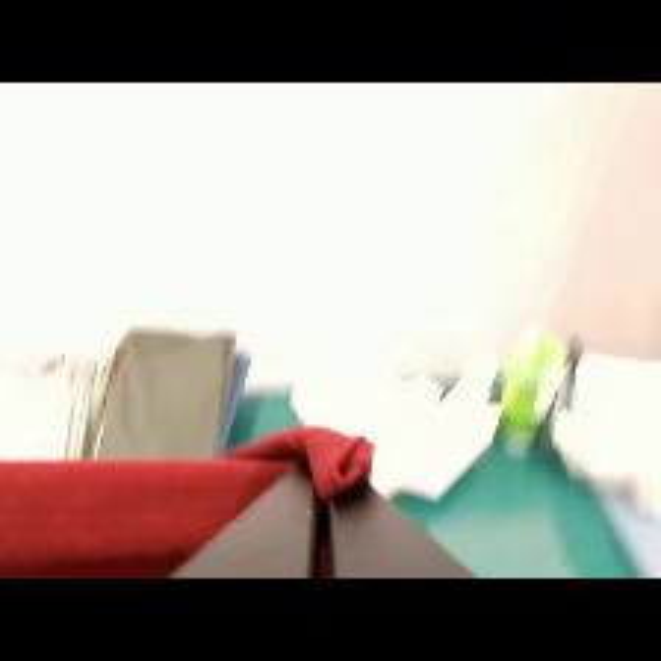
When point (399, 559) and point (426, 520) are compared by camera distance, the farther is point (426, 520).
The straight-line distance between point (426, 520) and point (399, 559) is 26.4 inches.
